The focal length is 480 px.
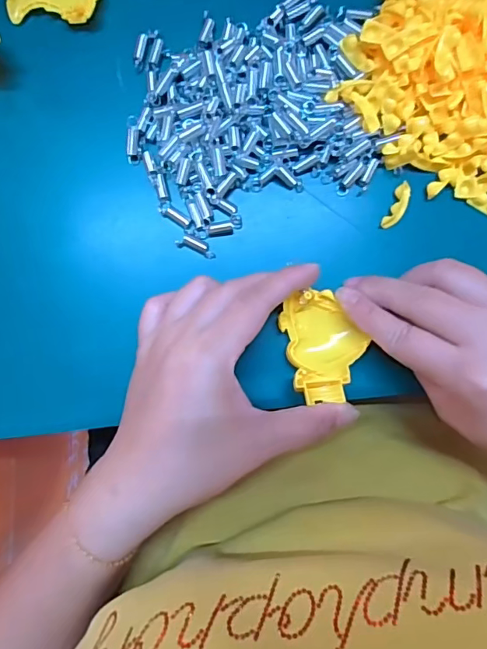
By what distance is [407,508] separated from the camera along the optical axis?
0.275 meters

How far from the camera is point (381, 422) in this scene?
0.325m

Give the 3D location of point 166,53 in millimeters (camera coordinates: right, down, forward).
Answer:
(-49, -172, 292)

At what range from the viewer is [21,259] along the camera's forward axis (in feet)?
1.623

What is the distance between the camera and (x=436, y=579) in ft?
0.702

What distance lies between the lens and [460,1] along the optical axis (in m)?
0.269

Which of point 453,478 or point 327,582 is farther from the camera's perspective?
point 453,478

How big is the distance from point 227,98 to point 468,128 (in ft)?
0.453

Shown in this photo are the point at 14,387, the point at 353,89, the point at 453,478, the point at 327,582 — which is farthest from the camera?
the point at 14,387

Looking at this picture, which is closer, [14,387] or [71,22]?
[71,22]

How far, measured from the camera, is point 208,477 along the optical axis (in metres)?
0.241

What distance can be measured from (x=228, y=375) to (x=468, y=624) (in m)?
0.135

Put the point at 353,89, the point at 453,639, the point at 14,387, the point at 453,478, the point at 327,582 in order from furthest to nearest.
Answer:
the point at 14,387
the point at 453,478
the point at 353,89
the point at 327,582
the point at 453,639

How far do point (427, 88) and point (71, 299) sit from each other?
1.400 feet

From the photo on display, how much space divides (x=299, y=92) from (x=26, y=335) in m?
0.391

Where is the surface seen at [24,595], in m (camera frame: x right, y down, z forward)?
(-0.119, 0.146, 0.268)

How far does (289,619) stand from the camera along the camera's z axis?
21.0 centimetres

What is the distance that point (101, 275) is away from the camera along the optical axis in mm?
568

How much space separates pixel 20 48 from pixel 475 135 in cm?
28.2

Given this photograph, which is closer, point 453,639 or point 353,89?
point 453,639

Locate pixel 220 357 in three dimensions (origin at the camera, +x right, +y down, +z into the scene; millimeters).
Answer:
(-12, 16, 238)

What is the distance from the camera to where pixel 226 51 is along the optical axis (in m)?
0.276

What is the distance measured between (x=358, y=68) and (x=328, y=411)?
0.200 metres
